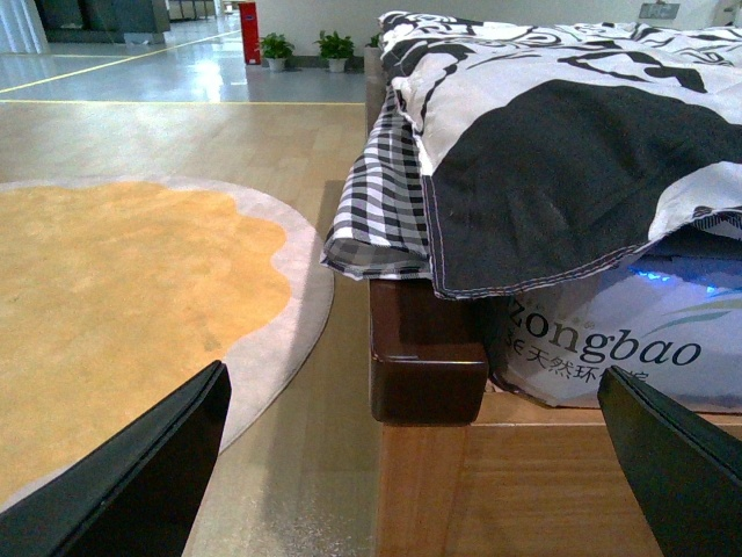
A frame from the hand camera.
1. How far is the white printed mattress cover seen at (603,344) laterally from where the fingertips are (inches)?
3.4 inches right.
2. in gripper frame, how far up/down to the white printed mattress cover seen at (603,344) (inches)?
1.8 inches down.
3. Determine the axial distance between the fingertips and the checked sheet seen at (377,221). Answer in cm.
Around 16.7 centimetres.
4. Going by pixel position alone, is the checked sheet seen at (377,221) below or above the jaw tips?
Above.
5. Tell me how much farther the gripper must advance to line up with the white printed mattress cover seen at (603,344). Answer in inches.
Around 2.9 inches.
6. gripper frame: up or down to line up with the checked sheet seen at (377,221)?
Down.
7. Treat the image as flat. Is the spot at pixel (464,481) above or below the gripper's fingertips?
Below.
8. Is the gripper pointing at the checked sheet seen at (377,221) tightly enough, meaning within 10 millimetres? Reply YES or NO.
NO.
